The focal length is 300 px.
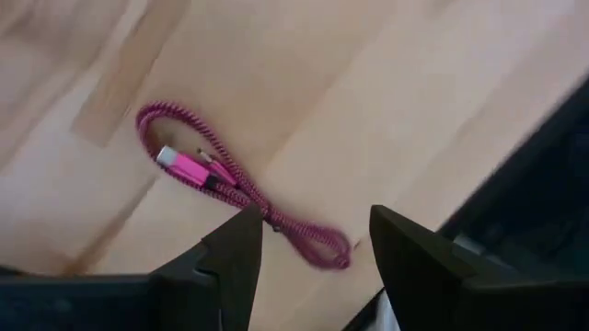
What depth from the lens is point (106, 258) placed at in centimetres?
16.7

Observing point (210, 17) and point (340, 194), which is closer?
point (210, 17)

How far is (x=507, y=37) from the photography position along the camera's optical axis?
7.14 inches

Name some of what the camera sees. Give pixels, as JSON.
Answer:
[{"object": "magenta-pink USB-C cable", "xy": [231, 179]}]

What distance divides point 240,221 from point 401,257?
4.7 centimetres

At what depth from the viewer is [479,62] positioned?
183 millimetres

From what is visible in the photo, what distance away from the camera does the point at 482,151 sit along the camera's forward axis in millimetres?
213

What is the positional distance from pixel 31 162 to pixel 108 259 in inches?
2.55

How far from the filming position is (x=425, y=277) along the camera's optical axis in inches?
2.71

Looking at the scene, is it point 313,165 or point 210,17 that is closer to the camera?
point 210,17

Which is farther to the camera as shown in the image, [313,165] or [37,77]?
[313,165]

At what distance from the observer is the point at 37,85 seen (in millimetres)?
128

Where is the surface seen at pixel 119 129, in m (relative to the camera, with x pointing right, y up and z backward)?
(-0.086, 0.019, -0.143)

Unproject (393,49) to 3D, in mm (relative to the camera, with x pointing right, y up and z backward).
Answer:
(54, 66, -165)

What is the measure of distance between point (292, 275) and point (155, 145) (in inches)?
4.93

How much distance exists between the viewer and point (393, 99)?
0.177m

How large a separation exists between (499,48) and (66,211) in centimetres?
26.4

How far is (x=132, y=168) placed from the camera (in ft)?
0.499
